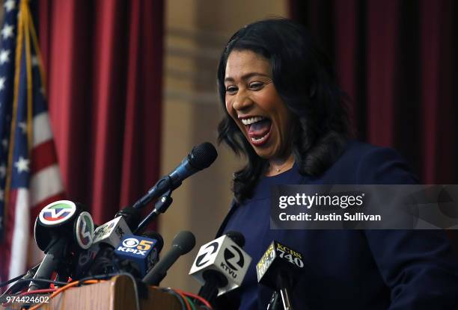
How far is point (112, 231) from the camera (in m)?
5.155
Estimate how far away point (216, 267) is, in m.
5.126
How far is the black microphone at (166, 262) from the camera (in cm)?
509.5
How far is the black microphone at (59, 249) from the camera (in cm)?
513.2
